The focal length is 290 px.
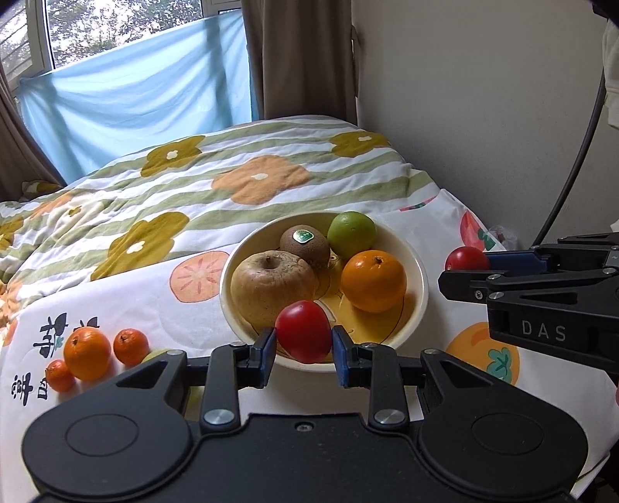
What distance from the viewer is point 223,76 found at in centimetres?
121.4

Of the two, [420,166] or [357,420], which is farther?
[420,166]

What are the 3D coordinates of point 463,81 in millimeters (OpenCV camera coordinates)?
(494, -581, 654)

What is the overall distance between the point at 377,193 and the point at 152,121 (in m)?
1.25

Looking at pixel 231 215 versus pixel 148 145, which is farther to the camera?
pixel 148 145

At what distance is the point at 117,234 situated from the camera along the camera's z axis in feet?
2.37

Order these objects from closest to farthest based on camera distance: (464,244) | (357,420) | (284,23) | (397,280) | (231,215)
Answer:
(357,420) → (397,280) → (464,244) → (231,215) → (284,23)

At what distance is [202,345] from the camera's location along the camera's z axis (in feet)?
0.86

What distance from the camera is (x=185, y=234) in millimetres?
644

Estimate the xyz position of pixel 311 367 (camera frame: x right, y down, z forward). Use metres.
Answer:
(0.005, 0.074, 0.208)

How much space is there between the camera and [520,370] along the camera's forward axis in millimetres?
216

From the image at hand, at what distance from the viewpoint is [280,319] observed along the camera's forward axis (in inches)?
5.84

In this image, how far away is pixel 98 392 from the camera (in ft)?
0.20

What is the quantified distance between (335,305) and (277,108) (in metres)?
1.32

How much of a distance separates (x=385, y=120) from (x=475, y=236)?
1038 mm

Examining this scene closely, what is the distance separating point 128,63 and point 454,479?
1674 millimetres

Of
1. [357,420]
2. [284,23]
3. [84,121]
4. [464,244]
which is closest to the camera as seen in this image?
[357,420]

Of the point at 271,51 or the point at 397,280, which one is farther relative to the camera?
the point at 271,51

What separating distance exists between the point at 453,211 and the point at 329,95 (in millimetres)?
1245

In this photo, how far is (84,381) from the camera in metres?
0.23

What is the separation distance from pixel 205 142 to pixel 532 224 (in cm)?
117.6

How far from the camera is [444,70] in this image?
2.295ft

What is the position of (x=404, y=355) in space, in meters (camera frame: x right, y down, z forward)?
(0.091, 0.079, 0.245)
